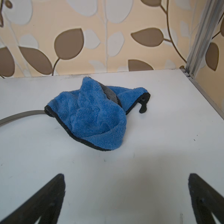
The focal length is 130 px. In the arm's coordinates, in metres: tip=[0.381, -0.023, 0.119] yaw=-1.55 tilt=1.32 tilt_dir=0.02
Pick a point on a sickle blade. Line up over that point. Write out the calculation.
Sickle blade: pixel (1, 124)
Going straight down, the gripper lands at: (126, 217)
Gap right in the picture ≈ -0.278 m
Gap up in the picture ≈ 0.149 m
Picture right, in the arm's axes = (cos(yaw), sin(yaw)) = (cos(-1.55), sin(-1.55)) = (0.021, -1.000)
Picture up, in the arm's axes = (-sin(yaw), cos(yaw)) = (1.000, 0.021)
Move = gap right × picture right + gap up × picture up = -0.278 × (0.021, -1.000) + 0.149 × (1.000, 0.021) = (0.143, 0.281) m
Goal = tip + move = (0.381, -0.023) + (0.143, 0.281) = (0.524, 0.258) m
Distance to move = √(0.143² + 0.281²) = 0.315 m
Lined up before the move (within 0.02 m)? 0.315 ≥ 0.02, so no
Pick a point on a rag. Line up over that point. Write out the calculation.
Rag: pixel (95, 114)
Going straight down, the gripper lands at: (126, 217)
Gap right in the picture ≈ -0.063 m
Gap up in the picture ≈ 0.144 m
Picture right, in the arm's axes = (cos(yaw), sin(yaw)) = (cos(-1.55), sin(-1.55)) = (0.021, -1.000)
Picture up, in the arm's axes = (-sin(yaw), cos(yaw)) = (1.000, 0.021)
Move = gap right × picture right + gap up × picture up = -0.063 × (0.021, -1.000) + 0.144 × (1.000, 0.021) = (0.143, 0.066) m
Goal = tip + move = (0.381, -0.023) + (0.143, 0.066) = (0.524, 0.043) m
Distance to move = √(0.143² + 0.066²) = 0.157 m
Lined up before the move (within 0.02 m)? 0.157 ≥ 0.02, so no
